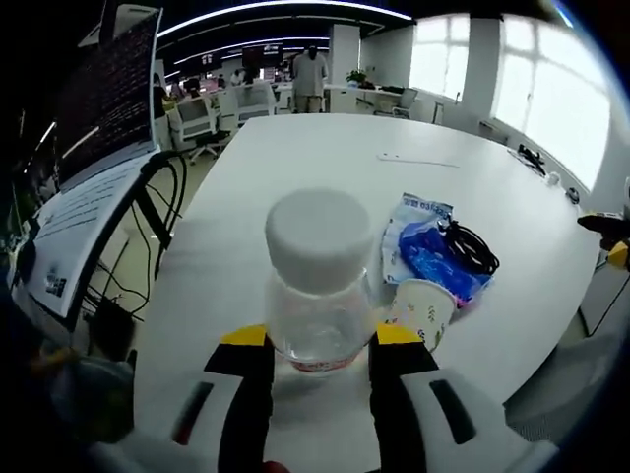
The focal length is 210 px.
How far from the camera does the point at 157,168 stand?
201 mm

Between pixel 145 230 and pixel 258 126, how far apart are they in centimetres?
152.4

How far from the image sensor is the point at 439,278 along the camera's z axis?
0.758 feet

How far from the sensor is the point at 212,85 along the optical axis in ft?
7.340

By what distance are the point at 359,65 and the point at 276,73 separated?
308.0 cm

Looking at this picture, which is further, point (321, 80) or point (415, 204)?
point (321, 80)

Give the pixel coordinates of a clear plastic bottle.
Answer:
(317,296)

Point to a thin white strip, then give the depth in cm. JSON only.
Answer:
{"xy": [418, 160], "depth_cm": 53.3}

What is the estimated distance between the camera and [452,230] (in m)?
0.273

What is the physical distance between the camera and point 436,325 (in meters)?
0.144

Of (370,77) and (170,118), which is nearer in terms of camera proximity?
(170,118)

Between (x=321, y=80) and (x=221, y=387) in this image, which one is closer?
(x=221, y=387)

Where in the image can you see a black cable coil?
(471, 246)

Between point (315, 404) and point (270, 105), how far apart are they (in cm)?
257.2

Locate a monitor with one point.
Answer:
(108, 94)

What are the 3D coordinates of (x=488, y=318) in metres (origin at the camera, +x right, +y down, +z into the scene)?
(0.229, 0.115, 0.199)

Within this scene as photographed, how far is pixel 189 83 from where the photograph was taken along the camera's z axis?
5.137ft

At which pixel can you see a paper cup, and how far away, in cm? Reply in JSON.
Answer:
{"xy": [425, 310], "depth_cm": 15.0}

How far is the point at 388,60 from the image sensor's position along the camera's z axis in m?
3.546

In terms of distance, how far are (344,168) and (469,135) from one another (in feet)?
3.726

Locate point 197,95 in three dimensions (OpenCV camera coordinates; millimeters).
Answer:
(-1411, -1588, 1676)

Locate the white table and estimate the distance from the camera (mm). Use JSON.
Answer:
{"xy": [325, 158], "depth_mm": 505}

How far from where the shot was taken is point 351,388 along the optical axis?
15.9 cm
